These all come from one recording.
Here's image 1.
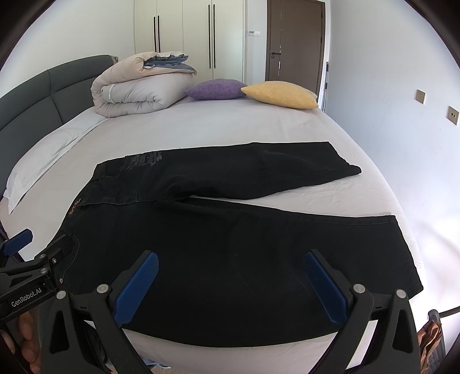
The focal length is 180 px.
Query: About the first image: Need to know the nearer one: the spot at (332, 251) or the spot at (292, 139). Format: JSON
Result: {"answer": "spot at (332, 251)"}
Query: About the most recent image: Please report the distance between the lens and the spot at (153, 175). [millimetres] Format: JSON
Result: {"answer_mm": 399}
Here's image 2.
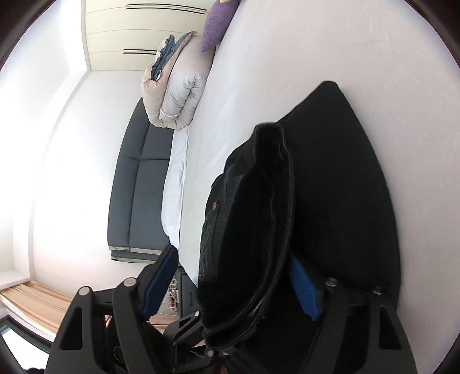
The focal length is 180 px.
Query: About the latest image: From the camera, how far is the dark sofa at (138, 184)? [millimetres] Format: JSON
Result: {"answer_mm": 1698}
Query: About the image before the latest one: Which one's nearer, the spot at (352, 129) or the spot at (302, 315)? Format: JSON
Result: {"answer": "spot at (302, 315)"}
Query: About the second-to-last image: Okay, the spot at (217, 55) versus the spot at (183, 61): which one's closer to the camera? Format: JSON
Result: {"answer": "spot at (183, 61)"}
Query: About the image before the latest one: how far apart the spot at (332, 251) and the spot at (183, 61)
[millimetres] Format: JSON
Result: {"answer_mm": 1770}
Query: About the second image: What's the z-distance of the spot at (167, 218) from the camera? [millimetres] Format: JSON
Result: {"answer_mm": 1314}
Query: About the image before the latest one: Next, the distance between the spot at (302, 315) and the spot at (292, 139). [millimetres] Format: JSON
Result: {"answer_mm": 578}
